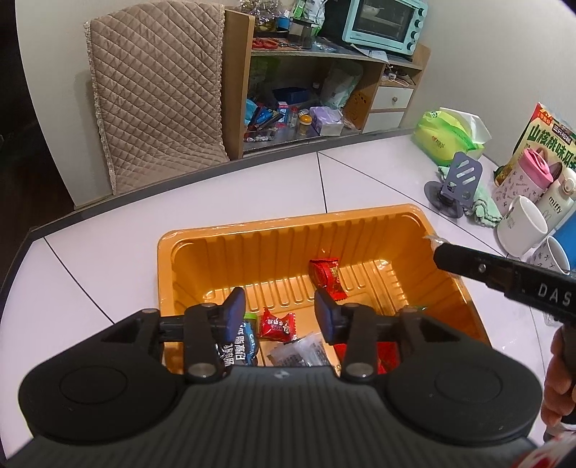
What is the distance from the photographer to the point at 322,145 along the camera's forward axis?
0.45 m

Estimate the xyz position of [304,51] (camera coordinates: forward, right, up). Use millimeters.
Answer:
(695, 70, 540)

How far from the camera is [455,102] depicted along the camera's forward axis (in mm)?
933

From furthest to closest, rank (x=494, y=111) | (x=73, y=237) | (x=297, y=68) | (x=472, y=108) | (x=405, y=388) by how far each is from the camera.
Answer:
(x=297, y=68) → (x=472, y=108) → (x=494, y=111) → (x=73, y=237) → (x=405, y=388)

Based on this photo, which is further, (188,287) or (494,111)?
(494,111)

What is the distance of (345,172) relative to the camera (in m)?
0.41

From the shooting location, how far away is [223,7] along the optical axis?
0.60 metres

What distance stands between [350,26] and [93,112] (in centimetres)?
105.9

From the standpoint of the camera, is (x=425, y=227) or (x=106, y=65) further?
(x=106, y=65)

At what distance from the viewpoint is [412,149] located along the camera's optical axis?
19.77 inches

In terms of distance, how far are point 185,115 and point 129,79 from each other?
242 millimetres

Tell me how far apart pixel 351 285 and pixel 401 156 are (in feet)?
1.05

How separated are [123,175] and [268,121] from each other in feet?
1.81

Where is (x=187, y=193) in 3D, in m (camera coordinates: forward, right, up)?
(0.335, -0.123, 0.045)

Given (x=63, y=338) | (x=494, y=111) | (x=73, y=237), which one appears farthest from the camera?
(x=494, y=111)

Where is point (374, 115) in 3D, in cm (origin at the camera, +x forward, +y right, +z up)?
(108.1, 41.8, 50.2)

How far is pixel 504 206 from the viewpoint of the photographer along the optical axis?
40.7cm

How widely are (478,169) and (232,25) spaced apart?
732 mm

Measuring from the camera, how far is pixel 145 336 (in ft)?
0.24

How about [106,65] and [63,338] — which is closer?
[63,338]

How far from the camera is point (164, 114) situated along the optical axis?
2.545 ft

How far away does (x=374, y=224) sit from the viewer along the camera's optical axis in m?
0.27

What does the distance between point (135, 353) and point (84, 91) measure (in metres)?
1.14
